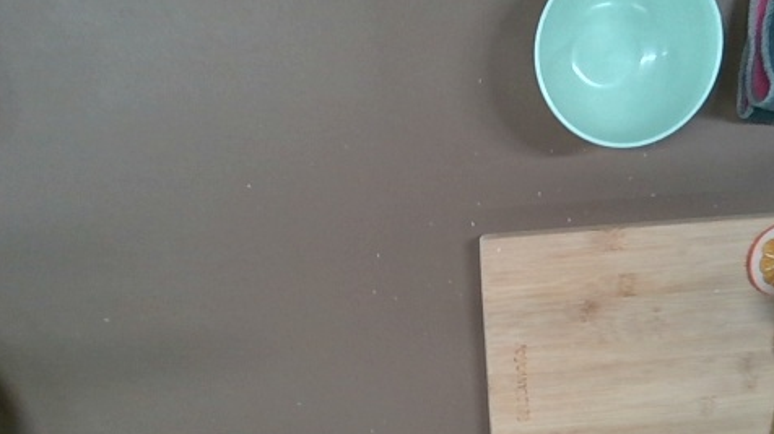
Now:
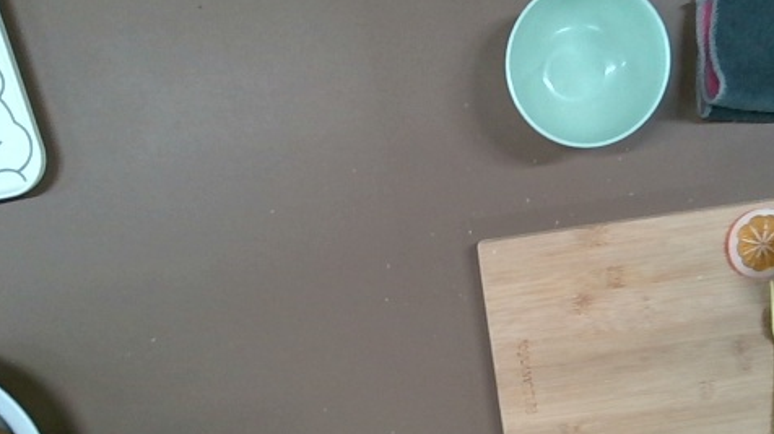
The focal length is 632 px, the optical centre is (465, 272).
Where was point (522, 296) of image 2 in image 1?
[525, 299]
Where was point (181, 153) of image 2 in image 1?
[142, 111]
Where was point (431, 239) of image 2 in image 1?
[429, 229]
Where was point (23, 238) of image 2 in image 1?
out of view
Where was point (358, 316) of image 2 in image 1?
[341, 307]
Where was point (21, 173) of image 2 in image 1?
out of view
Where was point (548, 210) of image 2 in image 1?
[561, 206]
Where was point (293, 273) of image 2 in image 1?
[270, 257]
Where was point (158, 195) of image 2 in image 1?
[114, 158]
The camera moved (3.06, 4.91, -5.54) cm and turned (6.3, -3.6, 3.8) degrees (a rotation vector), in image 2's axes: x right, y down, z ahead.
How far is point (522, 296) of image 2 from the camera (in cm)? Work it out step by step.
In image 1: (525, 299)
Lens distortion: small
With the camera's turn undone = (525, 299) rotated by (-6.3, 3.6, -3.8) degrees = (570, 364)
Parallax in y = 364 - 296 = 68 px
Pixels from centre = 364 - 272 = 92 px
Depth = (focal length * move down - pixels from centre * move ahead) / parallax = (632 * 4.91 - 92 * (-5.54)) / 68 = (3103.12 - (-509.68)) / 68 = 3612.8 / 68 = 53.1 cm
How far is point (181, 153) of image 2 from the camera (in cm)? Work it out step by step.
In image 1: (142, 111)
Lens distortion: small
With the camera's turn undone = (142, 111) rotated by (-6.3, 3.6, -3.8) degrees = (189, 206)
Parallax in y = 206 - 153 = 53 px
Pixels from centre = 206 - 272 = -66 px
Depth = (focal length * move down - pixels from centre * move ahead) / parallax = (632 * 4.91 - (-66) * (-5.54)) / 53 = (3103.12 - 365.64) / 53 = 2737.48 / 53 = 51.7 cm
